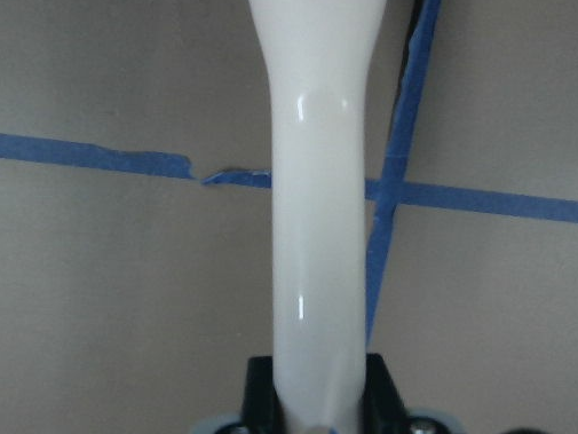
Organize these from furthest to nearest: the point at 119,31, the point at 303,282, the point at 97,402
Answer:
the point at 97,402 → the point at 119,31 → the point at 303,282

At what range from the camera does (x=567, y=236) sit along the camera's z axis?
0.236 m

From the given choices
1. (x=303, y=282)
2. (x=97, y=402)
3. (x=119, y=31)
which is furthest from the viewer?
(x=97, y=402)

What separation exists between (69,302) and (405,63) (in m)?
0.172

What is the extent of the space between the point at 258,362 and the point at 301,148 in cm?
6.4

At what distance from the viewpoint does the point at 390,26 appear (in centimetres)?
19.5

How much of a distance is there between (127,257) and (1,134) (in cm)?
6.9

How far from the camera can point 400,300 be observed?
0.793 feet

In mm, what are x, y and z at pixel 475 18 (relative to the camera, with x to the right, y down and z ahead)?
(70, -74, 197)

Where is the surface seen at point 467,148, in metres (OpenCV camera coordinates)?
(0.073, -0.028, 0.217)

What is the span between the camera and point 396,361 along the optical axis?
0.832 ft

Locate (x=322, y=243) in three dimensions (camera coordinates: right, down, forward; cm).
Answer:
(0.8, 0.7, 13.5)

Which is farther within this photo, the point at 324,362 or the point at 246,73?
the point at 246,73

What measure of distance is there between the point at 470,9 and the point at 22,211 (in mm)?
193

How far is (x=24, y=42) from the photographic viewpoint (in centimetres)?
19.1

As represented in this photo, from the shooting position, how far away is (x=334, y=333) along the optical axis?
0.450 ft

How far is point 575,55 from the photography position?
0.207 metres

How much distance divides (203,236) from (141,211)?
1.09 inches

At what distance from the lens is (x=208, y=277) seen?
231 millimetres

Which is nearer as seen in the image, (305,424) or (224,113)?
(305,424)

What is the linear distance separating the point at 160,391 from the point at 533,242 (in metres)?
0.182

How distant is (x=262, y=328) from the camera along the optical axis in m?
0.242

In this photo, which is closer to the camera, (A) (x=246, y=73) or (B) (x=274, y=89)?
(B) (x=274, y=89)
